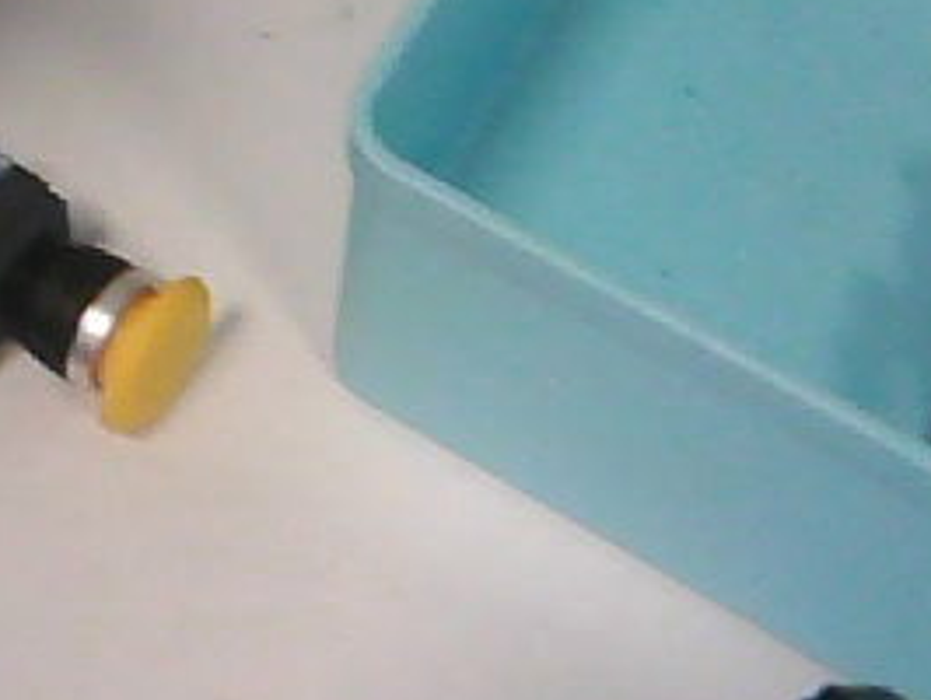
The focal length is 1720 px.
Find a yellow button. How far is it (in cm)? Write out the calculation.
Pixel: (159, 344)
Edges: (106, 421), (199, 282)
Apparent span = √((199 - 106)² + (421 - 282)²) = 167 px
Physical span ≈ 3.6 cm
Distance = focal length · physical span / apparent span = 1720 · 3.6 / 167 = 37.1 cm
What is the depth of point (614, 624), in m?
0.38
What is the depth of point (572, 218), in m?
0.42
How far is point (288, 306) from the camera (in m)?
0.41
